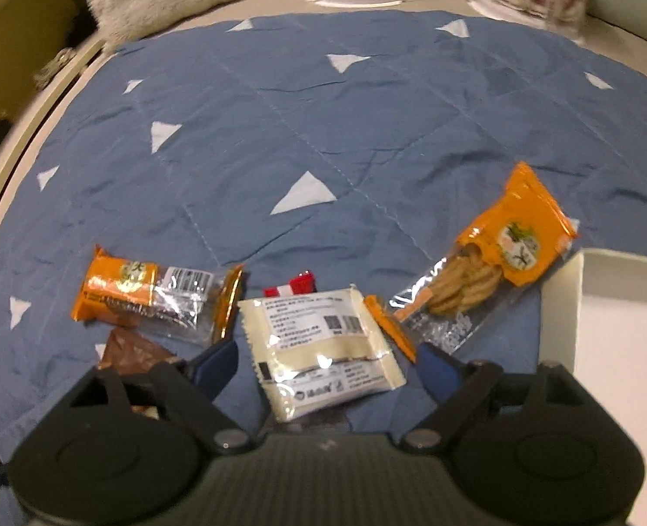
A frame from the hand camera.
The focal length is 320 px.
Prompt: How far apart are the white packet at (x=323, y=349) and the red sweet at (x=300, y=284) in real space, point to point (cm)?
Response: 4.6

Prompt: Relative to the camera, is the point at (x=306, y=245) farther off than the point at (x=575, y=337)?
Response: yes

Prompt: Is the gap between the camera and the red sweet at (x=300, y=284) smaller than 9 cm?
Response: no

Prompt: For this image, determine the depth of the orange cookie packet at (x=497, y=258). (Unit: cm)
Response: 14.6

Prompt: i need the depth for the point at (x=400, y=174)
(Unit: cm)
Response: 19.8

